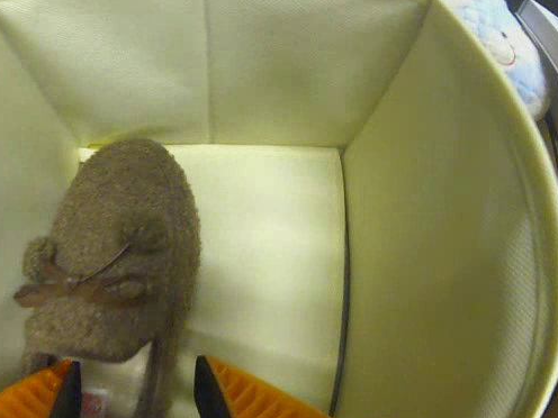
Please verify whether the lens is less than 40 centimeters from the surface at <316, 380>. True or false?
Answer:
true
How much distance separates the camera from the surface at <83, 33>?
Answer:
About 12.1 centimeters from the camera.
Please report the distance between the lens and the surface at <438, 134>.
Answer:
That's 14.1 centimeters.
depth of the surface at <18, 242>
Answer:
Approximately 13.4 centimeters.
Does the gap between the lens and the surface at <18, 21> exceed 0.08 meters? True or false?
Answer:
true
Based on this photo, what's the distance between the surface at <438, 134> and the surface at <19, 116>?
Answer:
~18.0 centimeters
